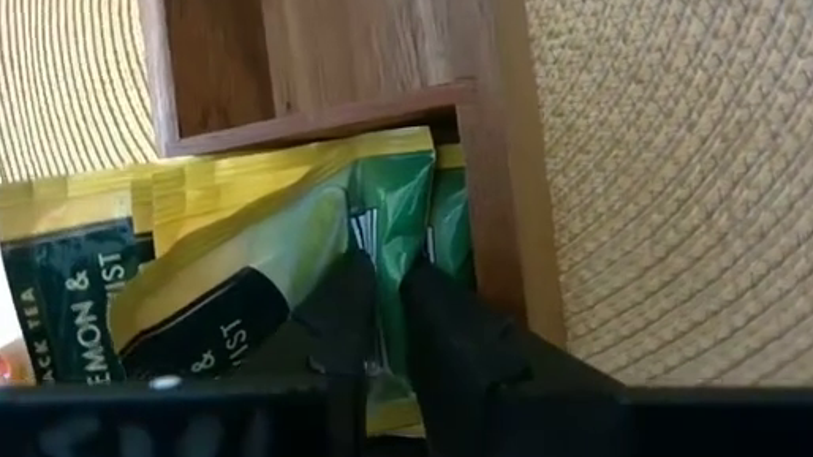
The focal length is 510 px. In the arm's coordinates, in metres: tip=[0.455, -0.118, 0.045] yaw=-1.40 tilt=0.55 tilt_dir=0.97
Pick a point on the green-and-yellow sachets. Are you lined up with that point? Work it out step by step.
Green-and-yellow sachets: pixel (231, 241)
Where the gripper would land: (429, 262)
Gap right in the image ≈ -0.024 m
Gap up in the image ≈ 0.008 m
Image right, in the arm's axes = (cos(yaw), sin(yaw)) = (cos(-1.40), sin(-1.40)) = (0.170, -0.985)
Image up, in the arm's axes = (-sin(yaw), cos(yaw)) = (0.985, 0.170)
Move = gap right × image right + gap up × image up = -0.024 × (0.170, -0.985) + 0.008 × (0.985, 0.170) = (0.004, 0.025) m
Goal = tip + move = (0.455, -0.118) + (0.004, 0.025) = (0.459, -0.093) m
Distance to move = √(0.004² + 0.025²) = 0.025 m
Lined up (within 0.02 m)? 0.025 ≥ 0.02, so no
